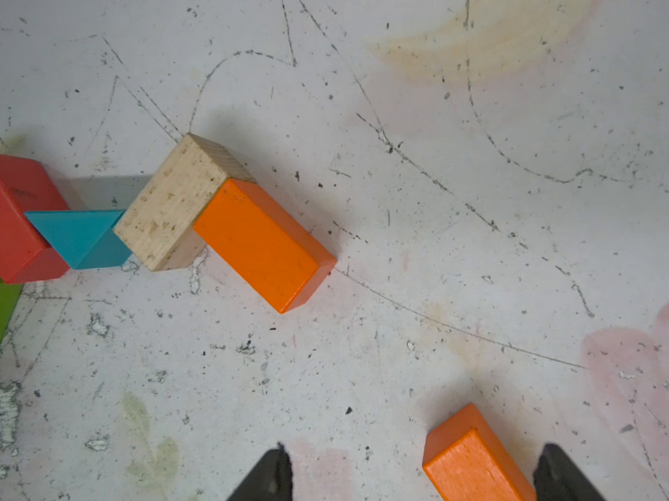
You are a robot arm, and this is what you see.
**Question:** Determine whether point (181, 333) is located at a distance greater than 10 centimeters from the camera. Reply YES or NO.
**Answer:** YES

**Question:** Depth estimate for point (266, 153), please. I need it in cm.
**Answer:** 23.2 centimeters

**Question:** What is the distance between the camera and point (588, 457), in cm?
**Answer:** 18.8 centimeters

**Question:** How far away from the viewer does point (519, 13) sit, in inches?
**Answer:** 7.5 inches

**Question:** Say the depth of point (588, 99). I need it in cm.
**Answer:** 18.2 centimeters

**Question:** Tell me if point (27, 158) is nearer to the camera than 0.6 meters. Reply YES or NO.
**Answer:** YES

